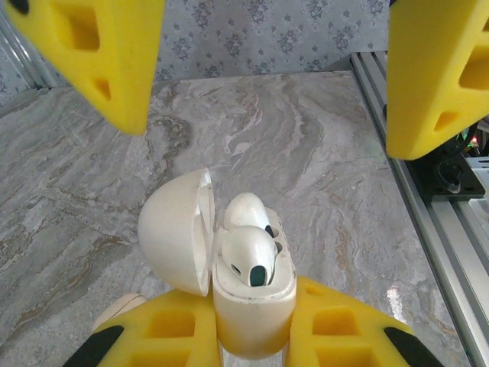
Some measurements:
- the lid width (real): 2 cm
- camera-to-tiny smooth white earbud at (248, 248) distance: 7 cm
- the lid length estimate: 3 cm
